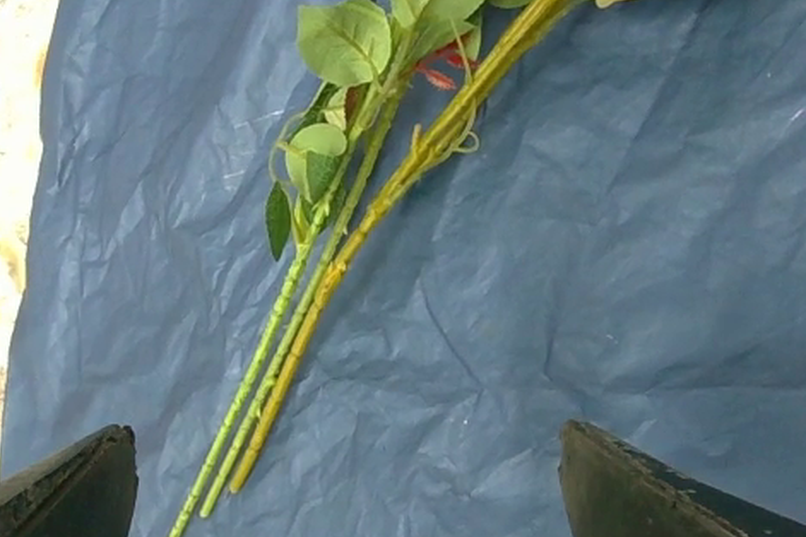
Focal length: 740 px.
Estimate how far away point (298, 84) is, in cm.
35.8
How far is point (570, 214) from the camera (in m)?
0.26
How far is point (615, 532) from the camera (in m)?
0.12
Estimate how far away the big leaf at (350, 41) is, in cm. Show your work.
Actual span ≈ 3.2 cm
Endpoints: (300, 50), (390, 35)
Apparent span = √((390 − 300)² + (50 − 35)²) = 91 px
Depth = focal length × actual span / apparent span = 740 × 3.2 / 91 = 26.0 cm
